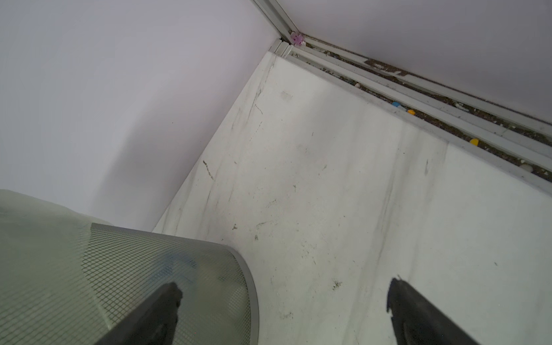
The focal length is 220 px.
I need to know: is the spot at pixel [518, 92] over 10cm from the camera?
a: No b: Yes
b
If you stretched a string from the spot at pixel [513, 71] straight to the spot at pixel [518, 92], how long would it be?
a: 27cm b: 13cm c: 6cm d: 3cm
d
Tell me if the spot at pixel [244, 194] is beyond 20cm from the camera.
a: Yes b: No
a
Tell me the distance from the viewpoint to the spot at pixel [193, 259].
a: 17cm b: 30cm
b
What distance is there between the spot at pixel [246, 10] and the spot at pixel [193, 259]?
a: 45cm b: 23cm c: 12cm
a
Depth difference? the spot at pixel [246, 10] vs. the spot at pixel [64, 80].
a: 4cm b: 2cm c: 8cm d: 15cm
c
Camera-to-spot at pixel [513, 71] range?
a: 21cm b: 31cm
a
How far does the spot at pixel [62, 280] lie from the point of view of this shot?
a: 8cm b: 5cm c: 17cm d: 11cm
c
